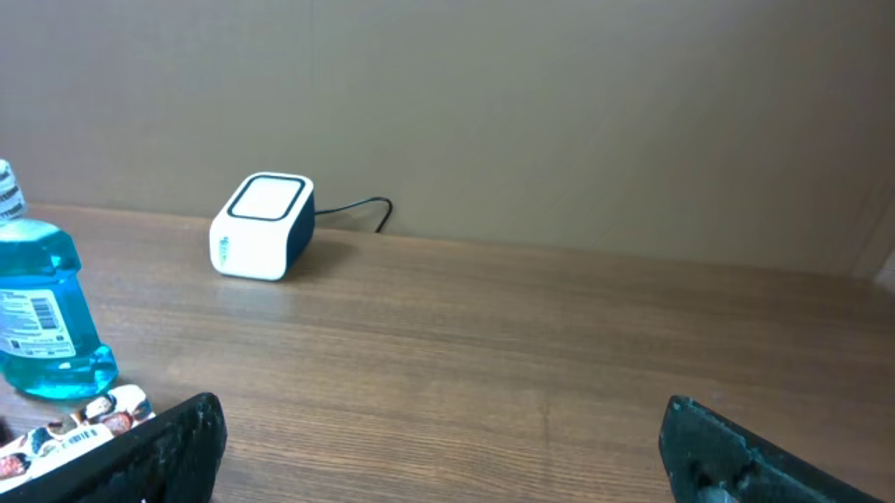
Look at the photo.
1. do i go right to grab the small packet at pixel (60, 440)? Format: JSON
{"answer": false}
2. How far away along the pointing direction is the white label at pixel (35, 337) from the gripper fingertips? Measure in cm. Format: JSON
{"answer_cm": 18.1}
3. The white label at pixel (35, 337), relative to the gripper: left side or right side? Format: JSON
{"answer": "left"}
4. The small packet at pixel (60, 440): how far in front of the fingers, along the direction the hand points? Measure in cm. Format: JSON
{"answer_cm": 12.7}
